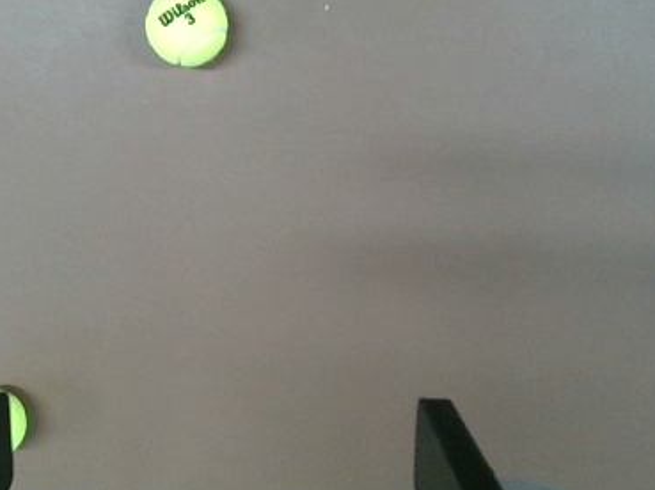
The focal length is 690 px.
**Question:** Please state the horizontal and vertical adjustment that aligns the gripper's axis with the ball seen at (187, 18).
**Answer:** Roughly 48 millimeters left and 155 millimeters up.

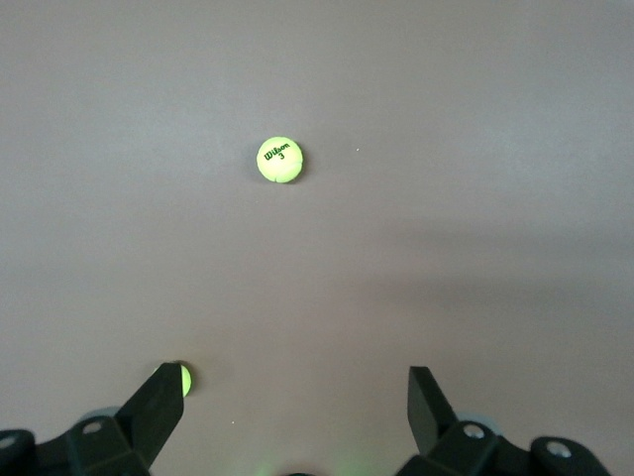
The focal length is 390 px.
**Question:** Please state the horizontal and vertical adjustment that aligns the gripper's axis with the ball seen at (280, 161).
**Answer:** Roughly 48 millimeters left and 145 millimeters up.

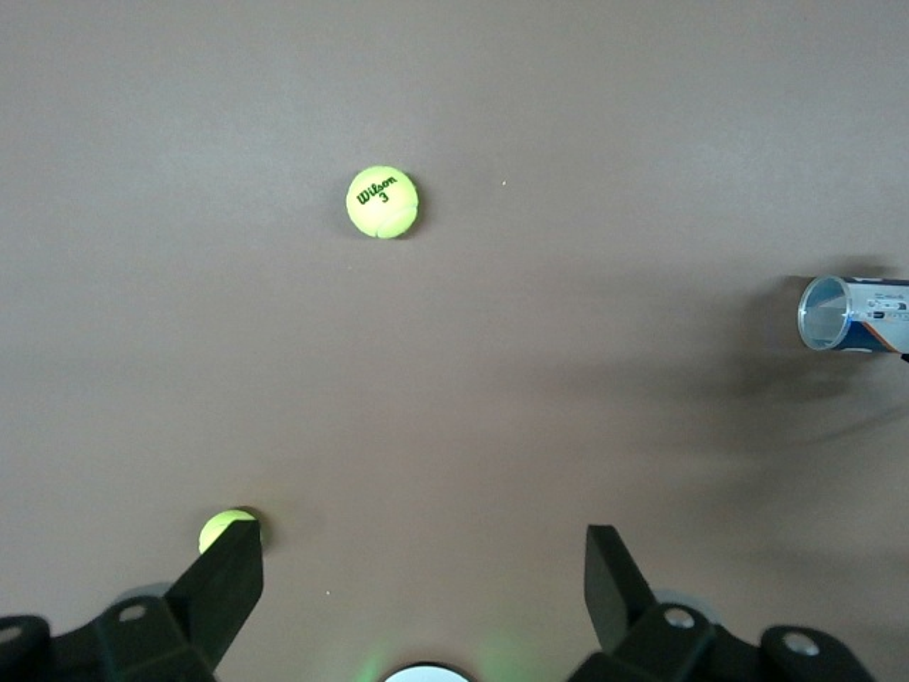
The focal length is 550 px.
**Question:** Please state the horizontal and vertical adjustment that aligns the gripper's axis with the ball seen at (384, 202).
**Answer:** Roughly 60 millimeters left and 166 millimeters up.

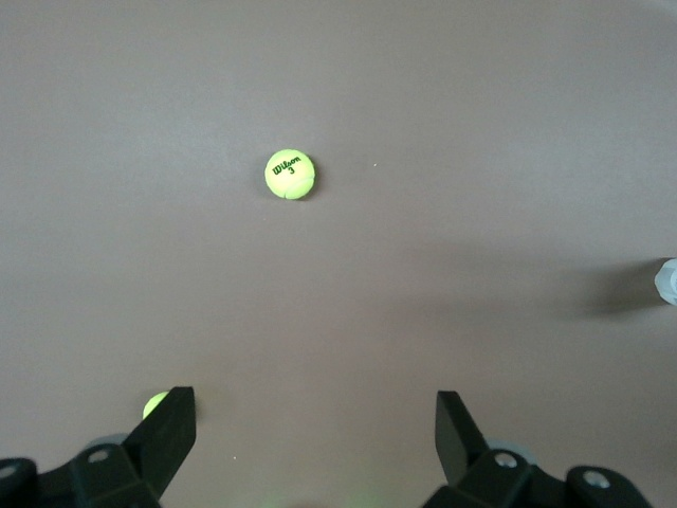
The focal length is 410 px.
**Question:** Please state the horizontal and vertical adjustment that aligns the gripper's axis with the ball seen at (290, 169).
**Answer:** Roughly 60 millimeters left and 147 millimeters up.

